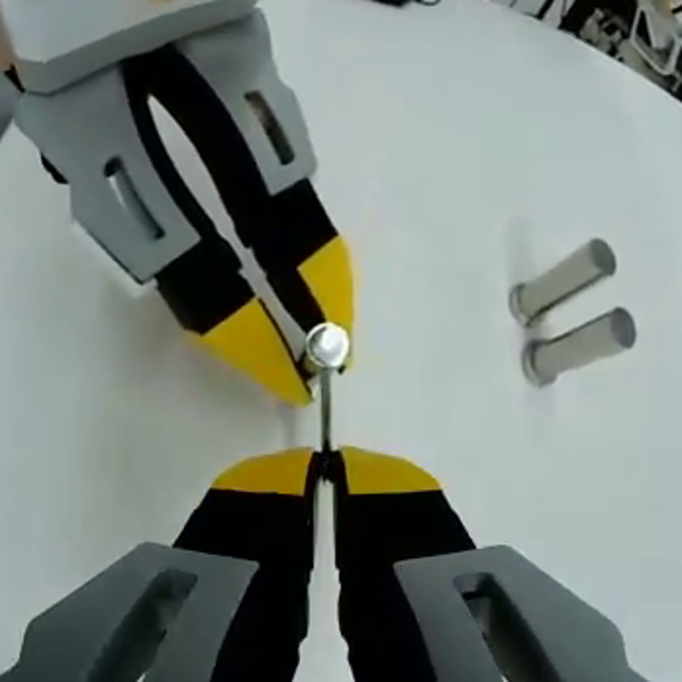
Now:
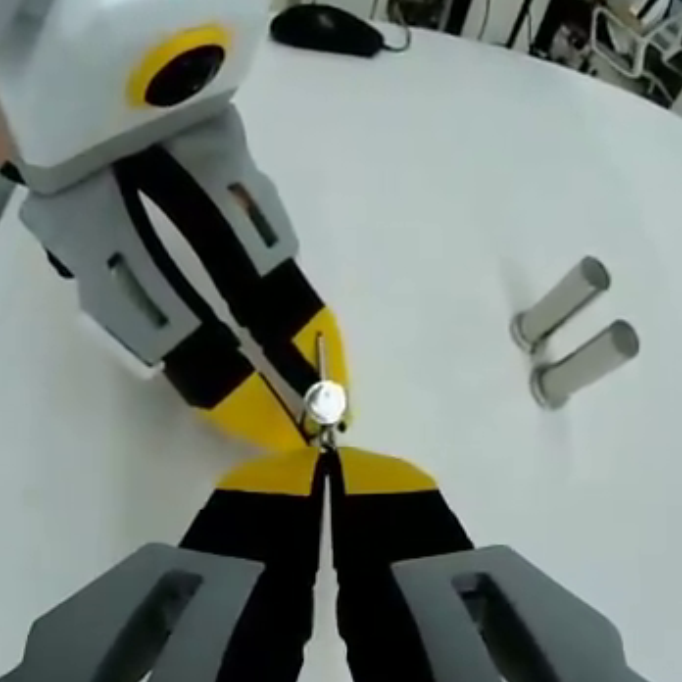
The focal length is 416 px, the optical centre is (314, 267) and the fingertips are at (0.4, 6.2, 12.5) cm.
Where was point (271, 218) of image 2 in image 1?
[289, 133]
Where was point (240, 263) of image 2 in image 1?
[250, 178]
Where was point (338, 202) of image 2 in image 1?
[354, 147]
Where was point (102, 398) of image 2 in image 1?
[93, 331]
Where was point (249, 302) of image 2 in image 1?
[256, 221]
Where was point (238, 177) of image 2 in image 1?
[257, 85]
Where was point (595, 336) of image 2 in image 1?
[594, 319]
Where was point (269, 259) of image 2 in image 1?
[282, 178]
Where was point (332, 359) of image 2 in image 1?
[338, 300]
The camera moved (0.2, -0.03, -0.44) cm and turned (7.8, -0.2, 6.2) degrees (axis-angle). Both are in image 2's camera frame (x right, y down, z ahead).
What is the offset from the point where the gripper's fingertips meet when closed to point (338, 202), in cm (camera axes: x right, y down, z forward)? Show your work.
Match in image 1: (354, 147)
Lens distortion: small
Without the rotation = (354, 147) rotated by (-7.8, 0.2, -6.2) degrees = (344, 203)
Parallax in x = 344 − 338 = 6 px, too small to triangulate
Depth by eye ≈ 24.6 cm
Right of the camera = (x − centre x) × depth ÷ focal length = (338 − 314) × 24.6 ÷ 416 = 1.4 cm
Down from the camera = (y − centre y) × depth ÷ focal length = (202 − 267) × 24.6 ÷ 416 = -3.8 cm
From the fingertips = (right, down, depth) − fingertips = (1.4, -3.8, 24.6) − (0.4, 6.2, 12.5) = (1.0, -10.0, 12.1) cm
Between the fingers? no
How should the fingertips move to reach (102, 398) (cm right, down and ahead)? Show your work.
Match in image 1: (93, 331)
Lens distortion: too large to triangulate
Depth by eye ≈ 16.5 cm
Right of the camera ≈ -9.6 cm
Down from the camera ≈ 6.0 cm
From the fingertips = (right, down, depth) − fingertips = (-9.6, 6.0, 16.5) − (0.4, 6.2, 12.5) = (-10.0, -0.2, 4.0) cm
Between the fingers? no
